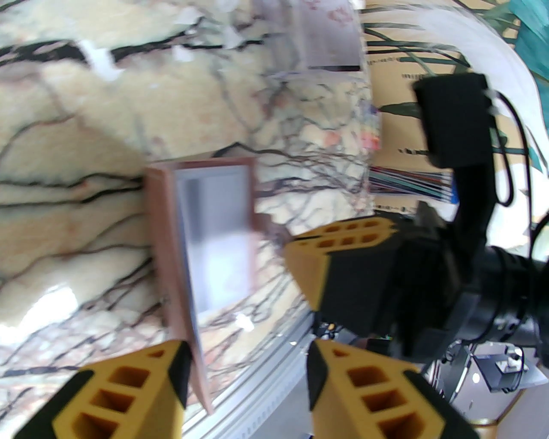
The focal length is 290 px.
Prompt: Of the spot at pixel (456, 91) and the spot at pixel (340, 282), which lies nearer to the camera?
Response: spot at pixel (456, 91)

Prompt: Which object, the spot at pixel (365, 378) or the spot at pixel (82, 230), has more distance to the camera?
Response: spot at pixel (82, 230)

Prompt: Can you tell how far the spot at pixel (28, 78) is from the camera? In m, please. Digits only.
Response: 0.084

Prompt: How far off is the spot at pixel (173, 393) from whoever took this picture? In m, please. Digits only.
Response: 0.071

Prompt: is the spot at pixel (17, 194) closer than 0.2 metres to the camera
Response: Yes.

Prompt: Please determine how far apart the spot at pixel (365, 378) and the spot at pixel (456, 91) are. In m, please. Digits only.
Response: 0.113

